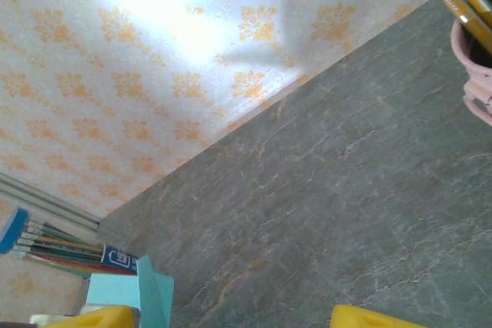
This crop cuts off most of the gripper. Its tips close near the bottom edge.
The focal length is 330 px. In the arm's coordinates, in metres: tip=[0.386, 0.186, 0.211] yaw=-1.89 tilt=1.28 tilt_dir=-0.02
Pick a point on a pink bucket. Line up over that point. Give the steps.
Pink bucket: pixel (479, 88)
Going straight down, the gripper lands: below the image
Gap right in the image ≈ 0.094 m
Gap up in the image ≈ 0.122 m
Image right, in the arm's axes = (cos(yaw), sin(yaw)) = (cos(-1.89), sin(-1.89)) = (-0.314, -0.949)
Image up, in the arm's axes = (-sin(yaw), cos(yaw)) = (0.949, -0.314)
Move = gap right × image right + gap up × image up = 0.094 × (-0.314, -0.949) + 0.122 × (0.949, -0.314) = (0.086, -0.128) m
Goal = tip + move = (0.386, 0.186) + (0.086, -0.128) = (0.472, 0.058) m
Length of the move = √(0.086² + (-0.128)²) = 0.154 m
Lined up before moving (within 0.02 m)? 0.154 ≥ 0.02, so no
